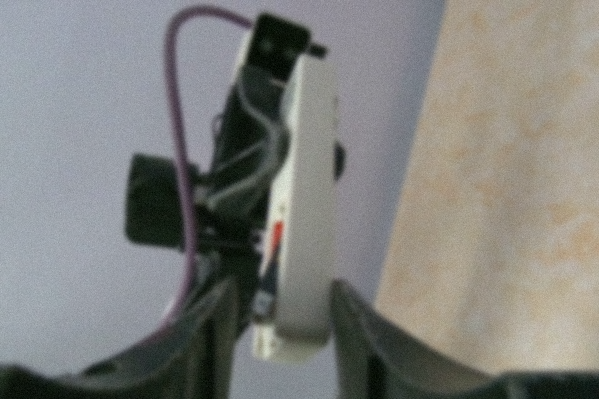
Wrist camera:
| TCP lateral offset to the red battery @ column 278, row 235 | 0.3 cm left |
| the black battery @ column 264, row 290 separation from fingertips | 0.8 cm |
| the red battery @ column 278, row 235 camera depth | 16.7 cm |
